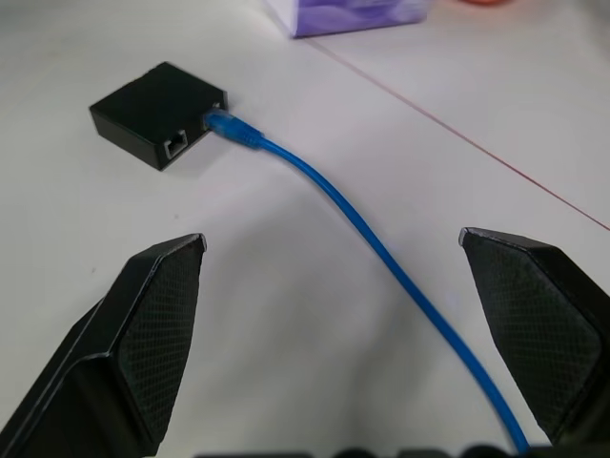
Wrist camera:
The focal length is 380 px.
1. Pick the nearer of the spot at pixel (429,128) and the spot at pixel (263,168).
The spot at pixel (263,168).
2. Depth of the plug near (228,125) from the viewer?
7.8 inches.
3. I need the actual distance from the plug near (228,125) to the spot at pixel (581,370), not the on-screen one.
7.1 inches.
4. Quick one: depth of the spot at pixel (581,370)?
2.4 inches.
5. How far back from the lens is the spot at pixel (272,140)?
8.3 inches.
